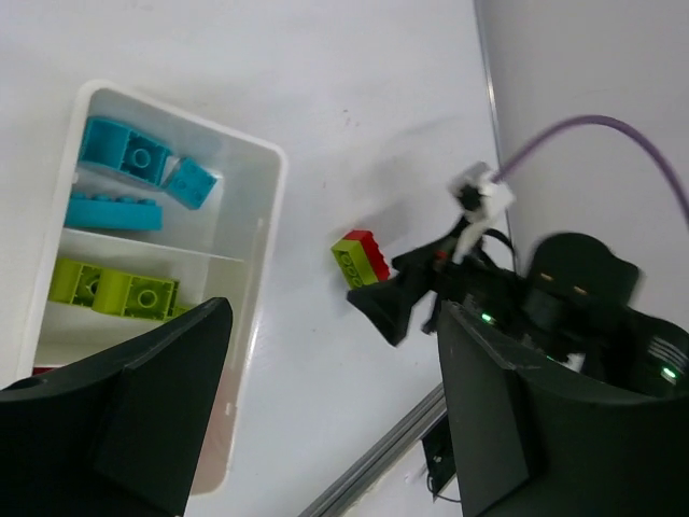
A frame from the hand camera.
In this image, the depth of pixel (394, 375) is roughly 568mm.
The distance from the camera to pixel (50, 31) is 298mm.
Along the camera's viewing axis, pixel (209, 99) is 375mm out.
